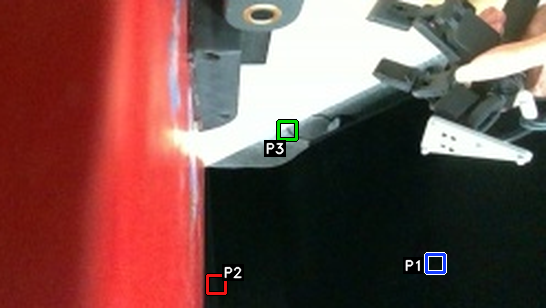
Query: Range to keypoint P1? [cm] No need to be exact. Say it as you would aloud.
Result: One hundred thirty-six centimetres
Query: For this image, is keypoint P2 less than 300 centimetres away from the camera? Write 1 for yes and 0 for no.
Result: 1
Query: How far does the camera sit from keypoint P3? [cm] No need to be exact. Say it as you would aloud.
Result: One hundred ninety-eight centimetres
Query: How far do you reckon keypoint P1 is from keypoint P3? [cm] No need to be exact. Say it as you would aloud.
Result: Eighty-two centimetres
